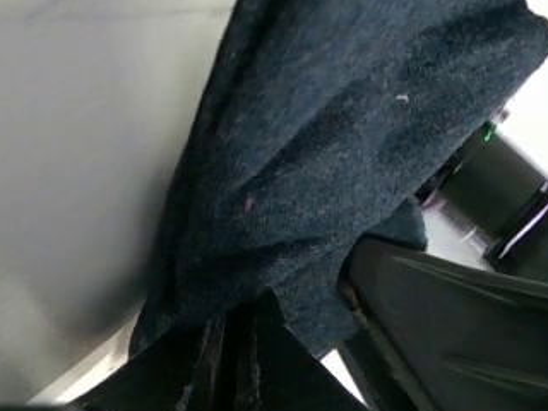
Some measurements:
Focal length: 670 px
### Estimate depth: the spot at 154,16. Report lengths in metres.
0.061

### depth from camera for the spot at 274,237
Report lengths in metres.
0.120

### Say the depth of the spot at 367,387. Report lengths in metres.
0.180

### Tell me: the spot at 476,293 or the spot at 430,26, which is nearer the camera?
spot at 430,26

### How far back from the lens is the spot at 365,45? Report lengths in metres.
0.103

### What is the depth value of the spot at 220,286? Report lengths in metres.
0.113

